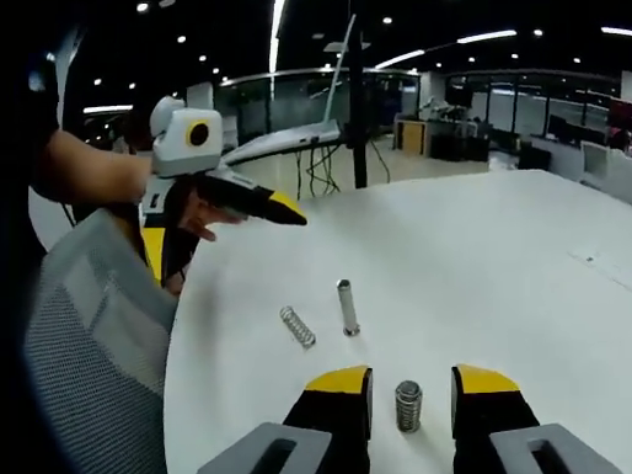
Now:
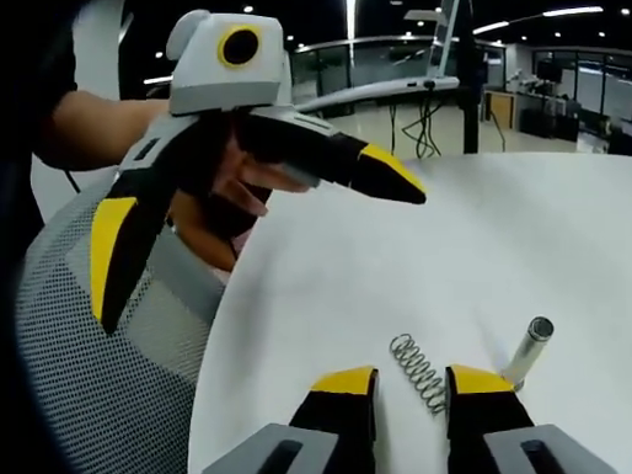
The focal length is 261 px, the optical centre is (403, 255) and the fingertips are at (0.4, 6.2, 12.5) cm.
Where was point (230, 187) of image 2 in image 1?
[190, 222]
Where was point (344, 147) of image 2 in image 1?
[261, 195]
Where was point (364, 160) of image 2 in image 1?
[272, 203]
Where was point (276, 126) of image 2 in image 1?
[220, 183]
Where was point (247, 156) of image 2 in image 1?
[203, 202]
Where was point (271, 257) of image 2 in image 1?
[218, 276]
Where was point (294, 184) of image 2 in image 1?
[231, 218]
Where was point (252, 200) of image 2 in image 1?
[205, 230]
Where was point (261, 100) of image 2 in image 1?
[210, 166]
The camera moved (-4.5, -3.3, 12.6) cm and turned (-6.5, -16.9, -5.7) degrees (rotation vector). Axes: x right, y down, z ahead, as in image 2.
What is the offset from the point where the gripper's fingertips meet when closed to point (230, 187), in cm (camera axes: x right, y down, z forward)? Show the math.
In image 1: (190, 222)
Lens distortion: too large to triangulate
Depth ≈ 16.8 cm
Right of the camera ≈ -13.6 cm
Down from the camera ≈ -5.3 cm
From the fingertips = (right, down, depth) − fingertips = (-13.6, -5.3, 16.8) − (0.4, 6.2, 12.5) = (-14.0, -11.5, 4.3) cm
Between the fingers? no
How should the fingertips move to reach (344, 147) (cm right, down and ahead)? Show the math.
In image 1: (261, 195)
Lens distortion: too large to triangulate
Depth ≈ 14.2 cm
Right of the camera ≈ -3.4 cm
Down from the camera ≈ -6.4 cm
From the fingertips = (right, down, depth) − fingertips = (-3.4, -6.4, 14.2) − (0.4, 6.2, 12.5) = (-3.8, -12.6, 1.7) cm
Between the fingers? no
